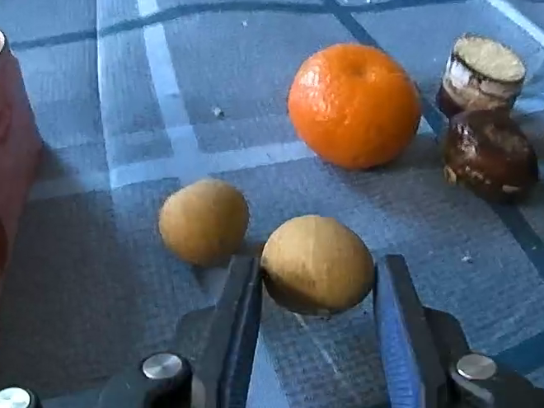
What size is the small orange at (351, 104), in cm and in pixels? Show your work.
True span ~ 4.6 cm
Endpoints: (302, 65), (405, 147)
Apparent span = sqrt((405 - 302)**2 + (147 - 65)**2) = 132 px
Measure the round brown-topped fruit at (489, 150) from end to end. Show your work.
True span ~ 3.3 cm
Endpoints: (487, 109), (492, 201)
Apparent span = sqrt((492 - 487)**2 + (201 - 109)**2) = 92 px
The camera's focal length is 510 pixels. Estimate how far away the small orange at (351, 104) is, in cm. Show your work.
Depth = focal length * true span / apparent span = 510 * 4.6 / 132 = 17.8 cm
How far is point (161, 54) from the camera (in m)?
0.23
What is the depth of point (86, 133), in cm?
18.4
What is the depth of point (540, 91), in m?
0.24
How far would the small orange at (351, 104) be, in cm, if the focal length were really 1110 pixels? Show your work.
Depth = focal length * true span / apparent span = 1110 * 4.6 / 132 = 38.7 cm
